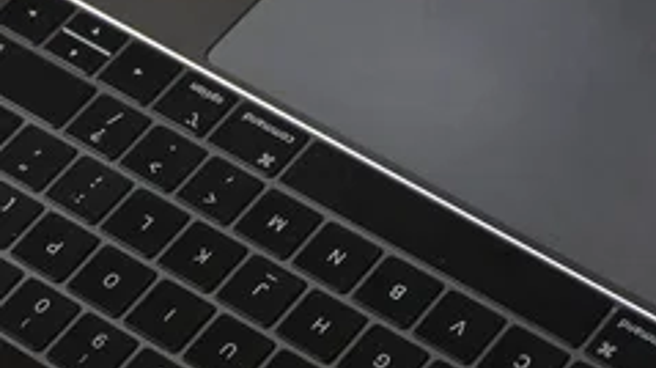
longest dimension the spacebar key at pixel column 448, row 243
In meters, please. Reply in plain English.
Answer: The estimate for the length of the spacebar key at pixel column 448, row 243 is 0.088 m.
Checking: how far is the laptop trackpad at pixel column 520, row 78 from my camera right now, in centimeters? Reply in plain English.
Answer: The depth of the laptop trackpad at pixel column 520, row 78 is 78.6 cm.
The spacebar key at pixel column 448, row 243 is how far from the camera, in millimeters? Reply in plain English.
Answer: Looking through the camera, the spacebar key at pixel column 448, row 243 is about 755 mm away.
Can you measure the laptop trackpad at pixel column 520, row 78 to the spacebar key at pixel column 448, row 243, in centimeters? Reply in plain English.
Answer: The straight-line distance between the laptop trackpad at pixel column 520, row 78 and the spacebar key at pixel column 448, row 243 is 5.6 cm.
